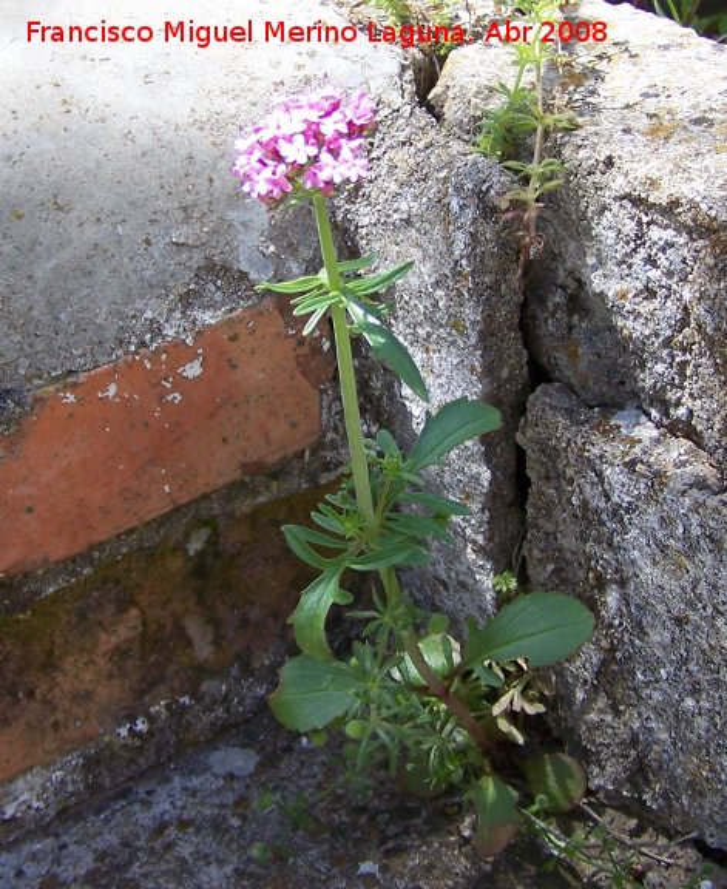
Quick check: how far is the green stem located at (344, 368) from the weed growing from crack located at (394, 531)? 6.7 centimeters
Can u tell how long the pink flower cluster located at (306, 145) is 4.8 centimeters
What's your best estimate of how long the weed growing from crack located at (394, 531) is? 28.1 centimeters
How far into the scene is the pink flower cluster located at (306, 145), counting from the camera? 54.1 centimeters
